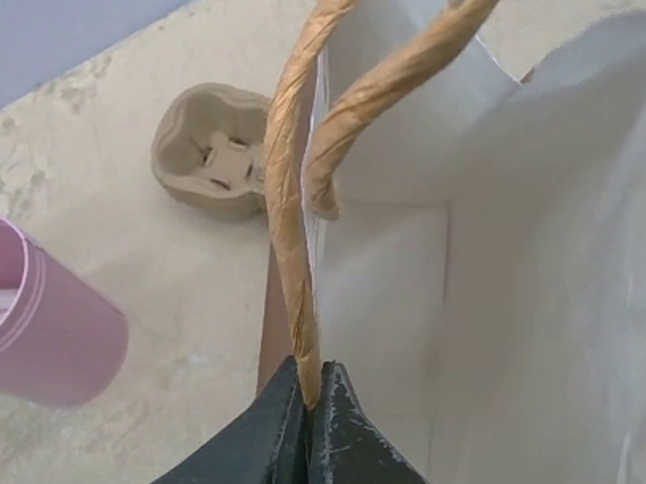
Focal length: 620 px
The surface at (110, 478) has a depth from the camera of 0.485 m.
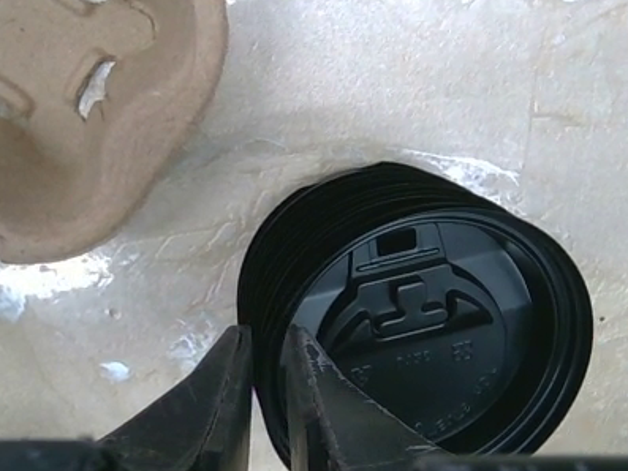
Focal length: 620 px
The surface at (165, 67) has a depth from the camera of 0.169 m.
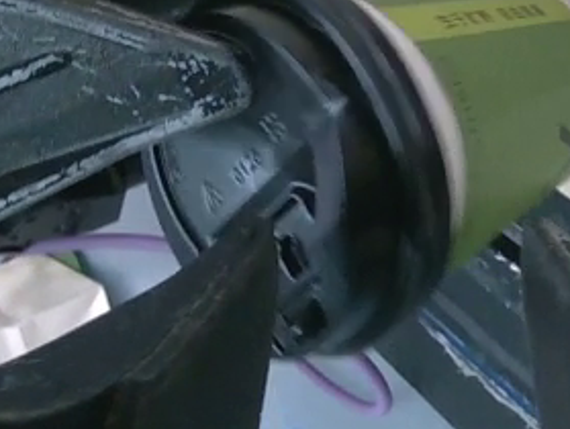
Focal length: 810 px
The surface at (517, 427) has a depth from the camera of 0.332 m.
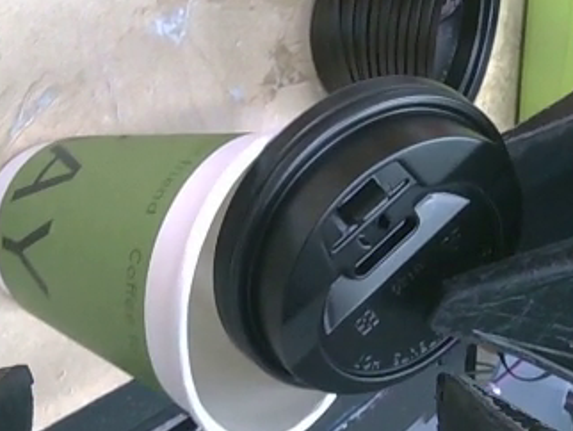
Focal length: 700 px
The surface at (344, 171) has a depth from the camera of 0.152 m.
